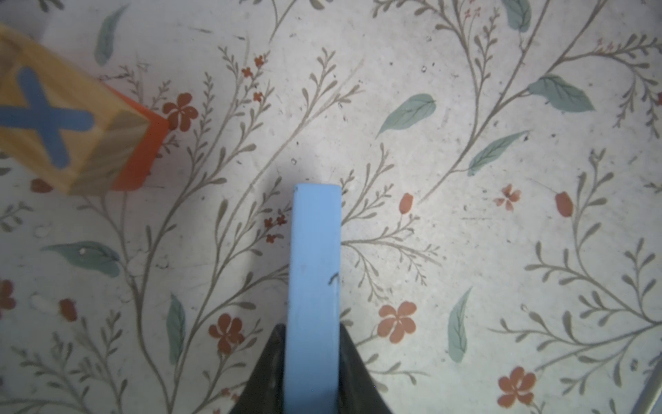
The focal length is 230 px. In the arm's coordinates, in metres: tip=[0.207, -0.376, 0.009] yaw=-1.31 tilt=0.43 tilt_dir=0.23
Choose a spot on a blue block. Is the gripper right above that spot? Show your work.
Blue block: at (322, 361)
Going straight down, the gripper lands at: (310, 338)
Offset right in the picture: about 0.004 m
Offset up in the picture: about 0.009 m, after correcting for the viewing angle (in raw pixels, the point is below the landing spot)
Picture right, in the arm's axes = (cos(yaw), sin(yaw)) = (cos(-1.31), sin(-1.31)) = (0.258, -0.966)
Picture up, in the arm's axes = (-sin(yaw), cos(yaw)) = (0.966, 0.258)
Move = offset right * picture right + offset up * picture up = 0.004 * (0.258, -0.966) + 0.009 * (0.966, 0.258) = (0.010, -0.002) m
Target = tip + move = (0.207, -0.376) + (0.010, -0.002) = (0.217, -0.378) m
Distance to move = sqrt(0.010^2 + (-0.002)^2) = 0.010 m
Lined up (within 0.02 m)? 0.010 < 0.02, so yes
